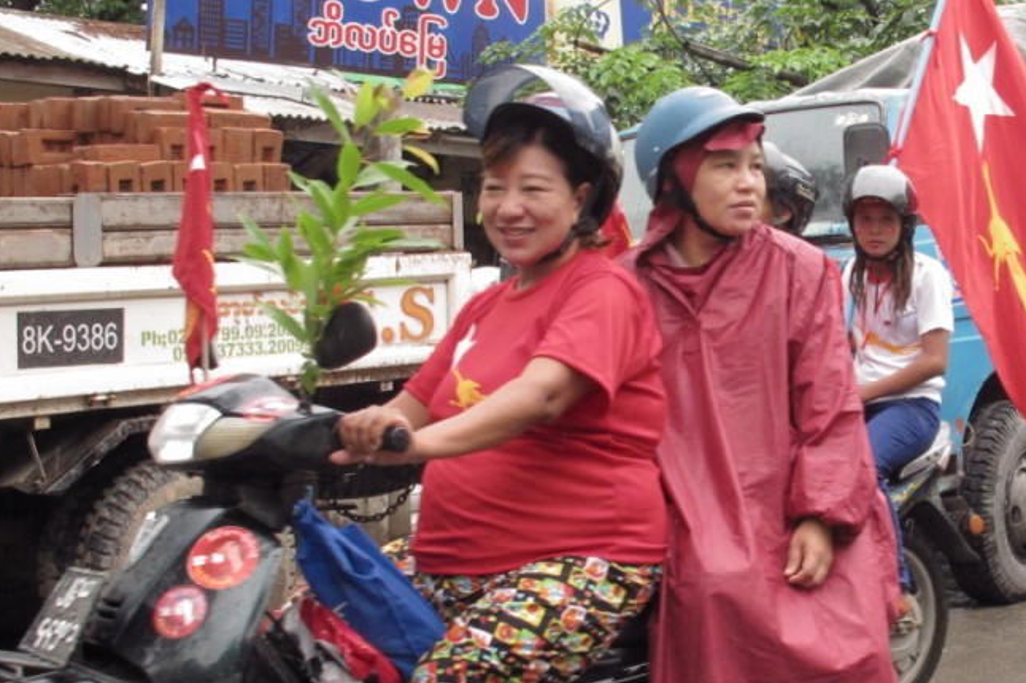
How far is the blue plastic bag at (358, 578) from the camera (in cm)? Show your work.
Opposite edges: (290, 514), (431, 650)
True size ~ 32.2 cm
Size in the image = sqrt((431 - 290)**2 + (650 - 514)**2) = 196 px
Focal length ~ 1770 px
Distance = focal length * true size / size in the image = 1770 * 32.2 / 196 = 290.8 cm
